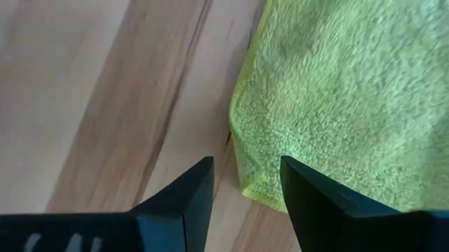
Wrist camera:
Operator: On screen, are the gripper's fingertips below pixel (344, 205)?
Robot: no
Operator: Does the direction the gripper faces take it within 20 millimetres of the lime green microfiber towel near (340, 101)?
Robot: no
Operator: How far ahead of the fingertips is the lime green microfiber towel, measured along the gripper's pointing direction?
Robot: 28 millimetres
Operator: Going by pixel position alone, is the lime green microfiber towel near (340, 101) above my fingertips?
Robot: yes
